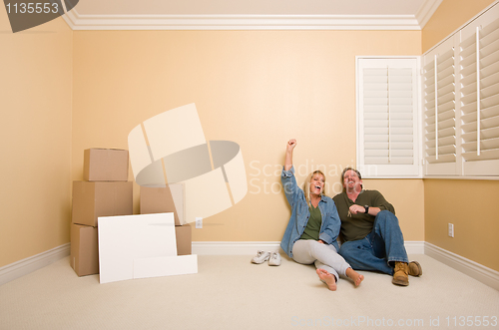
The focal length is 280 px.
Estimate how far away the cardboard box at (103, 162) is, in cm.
221.5
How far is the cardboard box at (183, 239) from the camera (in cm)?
235.5
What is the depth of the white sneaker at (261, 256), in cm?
247.9
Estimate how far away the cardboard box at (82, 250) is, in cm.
210.9
